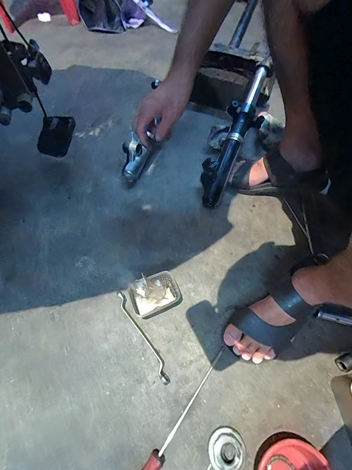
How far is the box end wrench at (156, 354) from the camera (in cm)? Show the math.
Opposite edges: (119, 291), (169, 383)
Real span across the line of sight ≈ 20.5 cm
Apparent span = √((169 - 119)² + (383 - 291)²) = 105 px
Focal length ≈ 230 px
Distance from the camera = focal length × real span / apparent span = 230 × 20.5 / 105 = 44.9 cm
